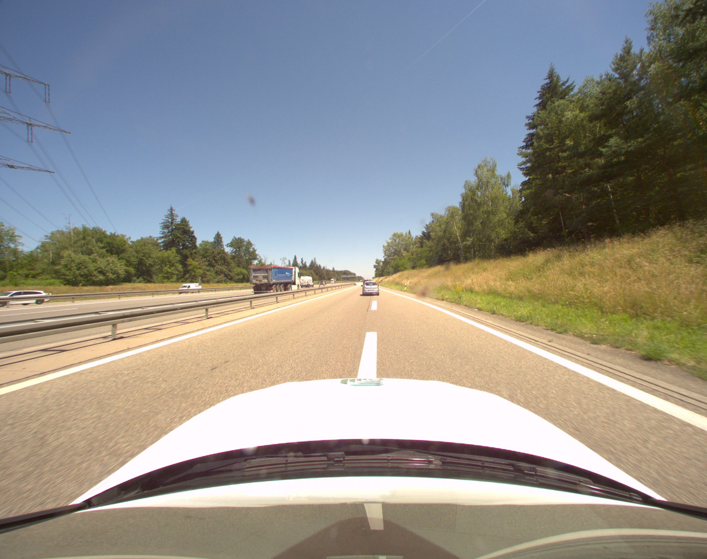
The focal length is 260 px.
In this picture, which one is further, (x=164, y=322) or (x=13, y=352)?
(x=164, y=322)

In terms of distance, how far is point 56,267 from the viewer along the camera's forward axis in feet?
193

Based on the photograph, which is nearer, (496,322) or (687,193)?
(496,322)

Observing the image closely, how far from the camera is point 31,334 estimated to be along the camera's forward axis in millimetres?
5273

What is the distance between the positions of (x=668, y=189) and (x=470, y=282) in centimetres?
1147

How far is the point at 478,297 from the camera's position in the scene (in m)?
15.6

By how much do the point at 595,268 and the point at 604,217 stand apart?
37.2 feet

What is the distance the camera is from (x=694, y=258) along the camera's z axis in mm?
7906

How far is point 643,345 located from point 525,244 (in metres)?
29.0

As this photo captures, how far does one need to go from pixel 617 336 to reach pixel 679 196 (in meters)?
14.7

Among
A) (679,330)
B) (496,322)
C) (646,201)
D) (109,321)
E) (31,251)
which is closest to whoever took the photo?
(679,330)

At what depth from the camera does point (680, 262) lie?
8.07 m

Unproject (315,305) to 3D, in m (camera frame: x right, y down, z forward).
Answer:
(-2.79, 1.74, 17.07)

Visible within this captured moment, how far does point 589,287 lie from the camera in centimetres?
913

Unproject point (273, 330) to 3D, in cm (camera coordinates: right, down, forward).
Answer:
(-270, 163, 837)

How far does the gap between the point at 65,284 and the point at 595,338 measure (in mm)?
79664

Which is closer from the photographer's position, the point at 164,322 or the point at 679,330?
the point at 679,330

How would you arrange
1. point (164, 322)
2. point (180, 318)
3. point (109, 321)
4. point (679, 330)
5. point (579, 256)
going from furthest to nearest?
point (579, 256) > point (180, 318) > point (164, 322) > point (109, 321) > point (679, 330)

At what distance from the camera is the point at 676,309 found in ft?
20.6

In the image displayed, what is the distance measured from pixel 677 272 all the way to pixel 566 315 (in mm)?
3010

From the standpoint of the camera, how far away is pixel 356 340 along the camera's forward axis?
674cm

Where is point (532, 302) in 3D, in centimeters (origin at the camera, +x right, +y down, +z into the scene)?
(767, 108, 1163)

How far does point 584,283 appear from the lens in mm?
10152
